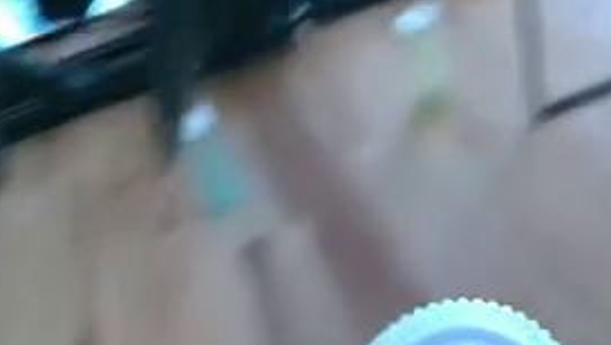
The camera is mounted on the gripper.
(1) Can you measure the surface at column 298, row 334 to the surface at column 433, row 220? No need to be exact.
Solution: 101 millimeters.
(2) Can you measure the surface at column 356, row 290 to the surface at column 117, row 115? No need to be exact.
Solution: 301 millimeters.
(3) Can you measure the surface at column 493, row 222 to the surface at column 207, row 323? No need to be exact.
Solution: 167 millimeters.
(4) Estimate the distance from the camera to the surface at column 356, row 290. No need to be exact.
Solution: 386 millimeters.
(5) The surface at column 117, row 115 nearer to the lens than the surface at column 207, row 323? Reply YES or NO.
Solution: NO.
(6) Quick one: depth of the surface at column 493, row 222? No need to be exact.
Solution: 394 millimeters.
